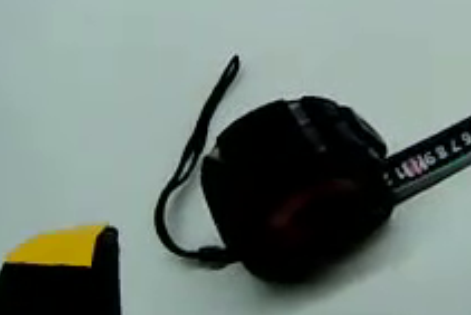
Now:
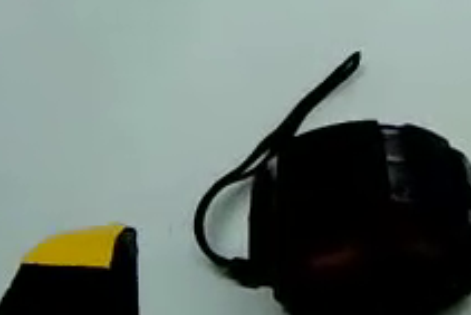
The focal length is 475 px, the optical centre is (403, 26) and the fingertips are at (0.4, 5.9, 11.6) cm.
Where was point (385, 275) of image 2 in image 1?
[318, 215]
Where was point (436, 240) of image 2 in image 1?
[354, 176]
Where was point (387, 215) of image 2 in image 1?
[315, 165]
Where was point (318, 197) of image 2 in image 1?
[259, 166]
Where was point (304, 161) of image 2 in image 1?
[239, 142]
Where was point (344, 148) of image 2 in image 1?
[267, 123]
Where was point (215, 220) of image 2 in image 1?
[172, 220]
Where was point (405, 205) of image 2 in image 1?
[325, 154]
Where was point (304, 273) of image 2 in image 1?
[259, 231]
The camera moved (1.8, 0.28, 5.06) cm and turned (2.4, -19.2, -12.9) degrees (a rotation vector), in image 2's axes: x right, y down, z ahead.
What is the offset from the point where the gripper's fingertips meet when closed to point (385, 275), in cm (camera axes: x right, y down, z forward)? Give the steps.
Same point in image 1: (318, 215)
Lens distortion: too large to triangulate
Depth ≈ 14.9 cm
Right of the camera ≈ -0.6 cm
Down from the camera ≈ 8.7 cm
From the fingertips = (right, down, depth) - fingertips = (-0.6, 8.7, 14.9) - (0.4, 5.9, 11.6) = (-1.0, 2.8, 3.3) cm
Would the fingertips close on that exact spot? no
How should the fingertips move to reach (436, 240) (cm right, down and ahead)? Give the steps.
Same point in image 1: (354, 176)
Lens distortion: too large to triangulate
Depth ≈ 14.5 cm
Right of the camera ≈ 1.1 cm
Down from the camera ≈ 7.0 cm
From the fingertips = (right, down, depth) - fingertips = (1.1, 7.0, 14.5) - (0.4, 5.9, 11.6) = (0.7, 1.1, 2.9) cm
Would the fingertips close on that exact spot? no
